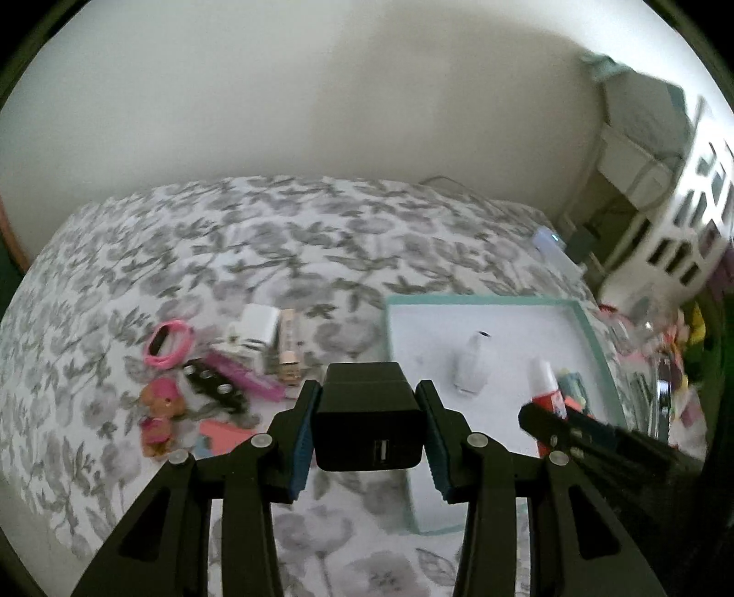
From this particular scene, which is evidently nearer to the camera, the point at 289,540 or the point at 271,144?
the point at 289,540

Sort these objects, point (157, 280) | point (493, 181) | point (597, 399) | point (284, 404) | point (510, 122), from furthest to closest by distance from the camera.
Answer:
point (493, 181) → point (510, 122) → point (157, 280) → point (597, 399) → point (284, 404)

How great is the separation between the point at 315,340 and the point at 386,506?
0.573ft

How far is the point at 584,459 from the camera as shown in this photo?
0.248ft

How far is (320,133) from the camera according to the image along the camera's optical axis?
17.67 inches

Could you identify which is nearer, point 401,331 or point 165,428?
point 165,428

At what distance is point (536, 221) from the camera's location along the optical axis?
1.614 ft

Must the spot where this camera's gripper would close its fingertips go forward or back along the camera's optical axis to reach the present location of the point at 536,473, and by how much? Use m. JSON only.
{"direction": "back", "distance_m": 0.069}

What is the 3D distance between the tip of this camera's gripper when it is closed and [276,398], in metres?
0.14

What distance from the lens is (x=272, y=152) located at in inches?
18.48

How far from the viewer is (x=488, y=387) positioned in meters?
0.27

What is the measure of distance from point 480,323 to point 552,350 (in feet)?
0.36

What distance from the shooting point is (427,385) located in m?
0.10

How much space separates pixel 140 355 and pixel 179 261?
152 millimetres

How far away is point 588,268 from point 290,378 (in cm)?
60.2

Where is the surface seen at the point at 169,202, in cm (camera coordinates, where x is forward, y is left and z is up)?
(42.5, 38.8, 22.2)

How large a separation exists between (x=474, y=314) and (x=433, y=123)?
37.8cm

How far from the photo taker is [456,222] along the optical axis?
1.438 feet

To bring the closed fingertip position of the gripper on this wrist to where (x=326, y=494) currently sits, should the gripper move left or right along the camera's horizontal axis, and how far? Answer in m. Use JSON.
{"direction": "left", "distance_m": 0.033}

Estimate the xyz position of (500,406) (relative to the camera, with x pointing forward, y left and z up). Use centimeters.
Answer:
(25.5, -13.8, -9.3)

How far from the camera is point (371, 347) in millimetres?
288

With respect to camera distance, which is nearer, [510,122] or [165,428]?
[165,428]

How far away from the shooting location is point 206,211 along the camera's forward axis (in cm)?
40.8

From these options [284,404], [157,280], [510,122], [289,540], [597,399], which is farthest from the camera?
[510,122]

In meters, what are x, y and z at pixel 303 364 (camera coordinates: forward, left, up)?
(0.270, 0.062, -0.048)

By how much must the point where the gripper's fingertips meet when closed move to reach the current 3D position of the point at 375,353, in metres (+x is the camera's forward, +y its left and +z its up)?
(0.153, -0.009, -0.004)

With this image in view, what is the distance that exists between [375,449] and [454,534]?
18.3 centimetres
